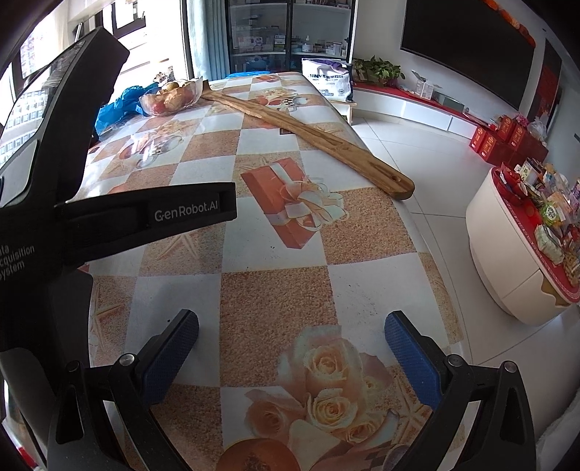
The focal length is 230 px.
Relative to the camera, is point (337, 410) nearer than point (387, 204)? Yes.
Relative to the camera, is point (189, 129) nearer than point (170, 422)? No.
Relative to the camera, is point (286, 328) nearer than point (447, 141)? Yes.
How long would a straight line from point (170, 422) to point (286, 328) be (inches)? Estimated: 3.3 inches.
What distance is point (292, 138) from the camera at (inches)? Somewhere near 9.2 inches.
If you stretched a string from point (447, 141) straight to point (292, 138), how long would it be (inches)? Looks like 86.3 inches.
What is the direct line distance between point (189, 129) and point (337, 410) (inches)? Straight line: 13.1 inches.
